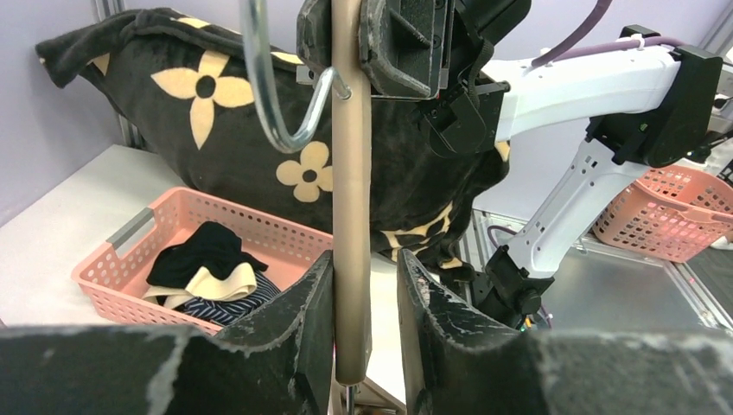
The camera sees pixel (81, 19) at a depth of 62.7 cm.
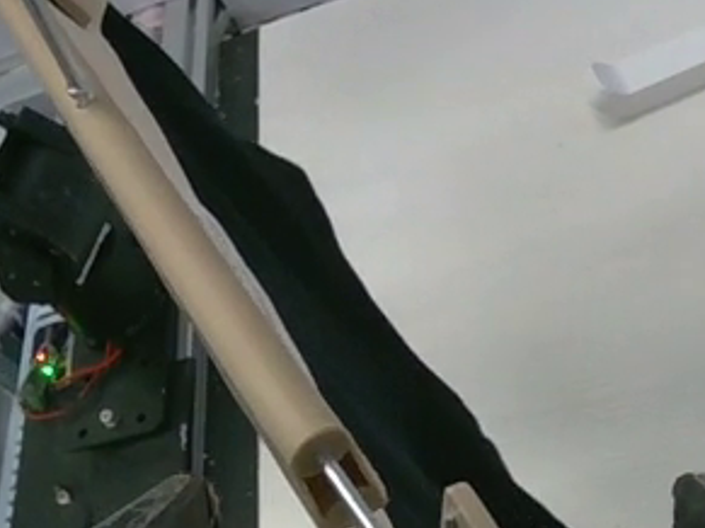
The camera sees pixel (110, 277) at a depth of 64.0 cm.
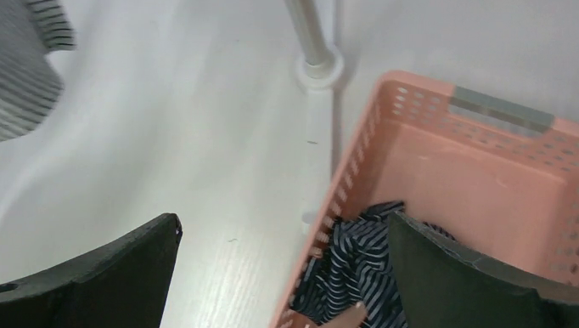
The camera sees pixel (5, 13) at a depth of 24.6 cm.
